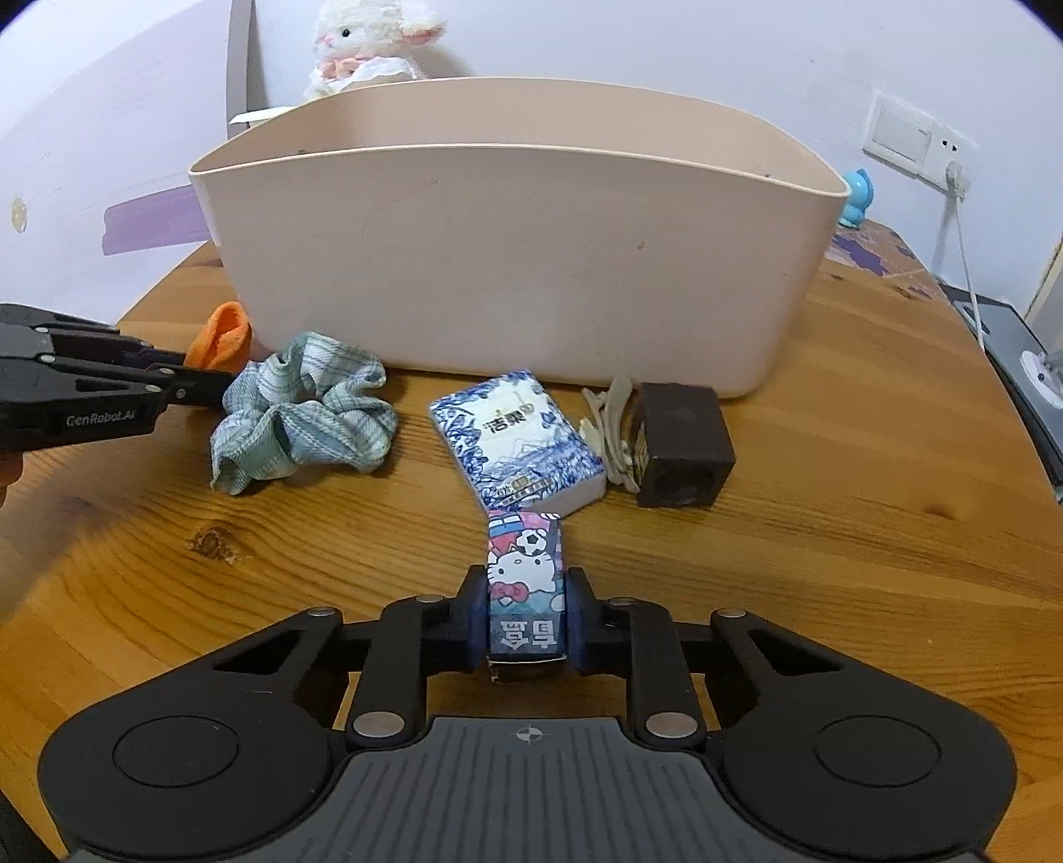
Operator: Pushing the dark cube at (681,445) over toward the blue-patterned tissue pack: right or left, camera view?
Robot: Left
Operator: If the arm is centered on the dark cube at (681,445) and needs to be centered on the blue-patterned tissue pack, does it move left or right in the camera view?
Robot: Left
